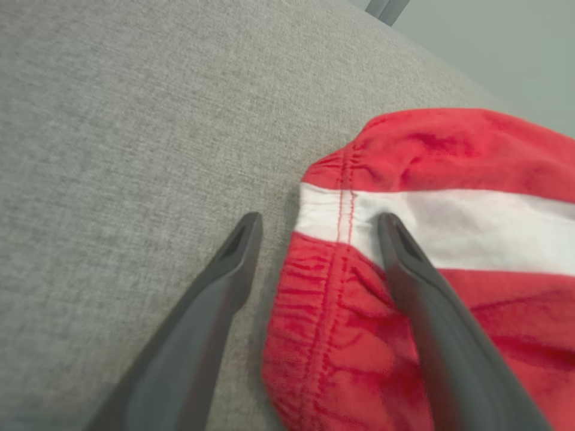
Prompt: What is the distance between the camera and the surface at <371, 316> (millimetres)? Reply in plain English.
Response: Along the camera's viewing axis, the surface at <371, 316> is 86 mm out.

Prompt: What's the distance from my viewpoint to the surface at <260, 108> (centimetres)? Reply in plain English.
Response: The surface at <260, 108> appears at a camera distance of 12.8 cm.

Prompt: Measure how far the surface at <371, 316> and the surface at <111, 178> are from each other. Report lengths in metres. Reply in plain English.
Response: From the surface at <371, 316> to the surface at <111, 178> it is 0.088 m.

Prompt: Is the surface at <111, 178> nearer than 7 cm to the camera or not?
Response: Nope

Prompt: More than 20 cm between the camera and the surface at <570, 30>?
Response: Yep

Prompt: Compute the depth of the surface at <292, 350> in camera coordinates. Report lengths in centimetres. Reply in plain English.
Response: The estimated depth of the surface at <292, 350> from the camera is 8.1 cm.

